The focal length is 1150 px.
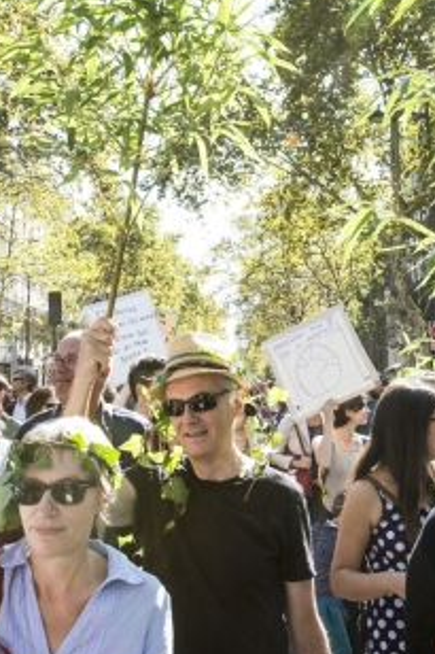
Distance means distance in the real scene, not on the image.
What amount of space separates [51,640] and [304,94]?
81.5 ft

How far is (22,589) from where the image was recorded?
3041mm

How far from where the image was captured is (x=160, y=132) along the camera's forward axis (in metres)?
3.70

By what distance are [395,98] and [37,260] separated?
37365 millimetres

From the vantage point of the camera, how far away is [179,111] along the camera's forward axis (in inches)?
145

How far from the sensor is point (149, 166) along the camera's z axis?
3826 mm

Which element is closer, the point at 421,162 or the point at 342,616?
the point at 342,616

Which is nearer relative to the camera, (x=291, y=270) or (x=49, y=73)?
(x=49, y=73)

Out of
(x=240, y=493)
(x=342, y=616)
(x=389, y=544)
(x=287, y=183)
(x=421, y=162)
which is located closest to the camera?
(x=240, y=493)

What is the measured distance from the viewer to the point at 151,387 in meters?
3.99

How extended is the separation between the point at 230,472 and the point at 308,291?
54.6m

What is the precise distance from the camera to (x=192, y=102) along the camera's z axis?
12.0 ft

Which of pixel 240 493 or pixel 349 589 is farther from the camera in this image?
pixel 349 589

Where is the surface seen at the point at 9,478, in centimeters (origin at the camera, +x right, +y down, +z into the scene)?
(-56, 41, 314)

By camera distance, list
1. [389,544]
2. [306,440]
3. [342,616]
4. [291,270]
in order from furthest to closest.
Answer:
[291,270] > [306,440] > [342,616] > [389,544]

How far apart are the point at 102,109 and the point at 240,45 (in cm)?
50

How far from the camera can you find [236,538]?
365 centimetres

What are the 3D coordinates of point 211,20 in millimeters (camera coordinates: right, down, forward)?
(-21, -984, 3626)

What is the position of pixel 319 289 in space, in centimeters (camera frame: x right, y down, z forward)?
(499, -183, 5632)

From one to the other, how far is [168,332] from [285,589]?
6.42 metres

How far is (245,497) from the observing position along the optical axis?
373cm

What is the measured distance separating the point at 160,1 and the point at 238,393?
1.36m

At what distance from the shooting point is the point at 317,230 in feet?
109
